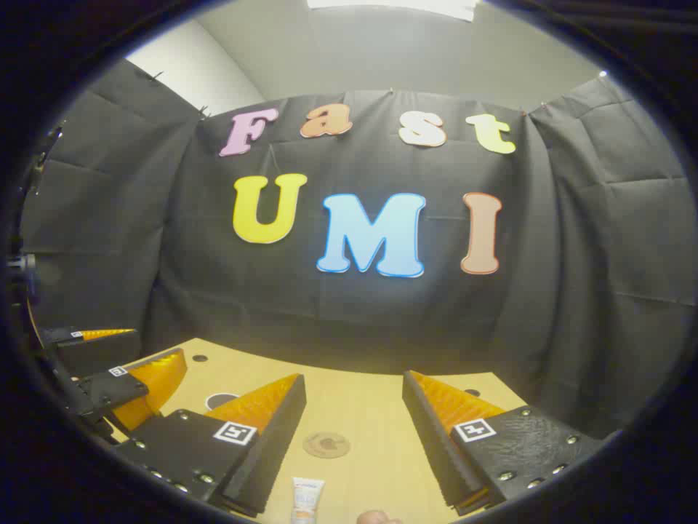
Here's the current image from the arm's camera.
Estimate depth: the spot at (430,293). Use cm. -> I'd estimate 48.7 cm.
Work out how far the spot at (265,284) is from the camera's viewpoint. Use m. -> The depth is 0.547 m.
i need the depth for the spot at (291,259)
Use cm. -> Around 53.1 cm.
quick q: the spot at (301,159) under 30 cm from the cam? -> no
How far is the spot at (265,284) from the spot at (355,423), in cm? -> Looks like 40.8 cm.
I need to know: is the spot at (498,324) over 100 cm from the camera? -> no
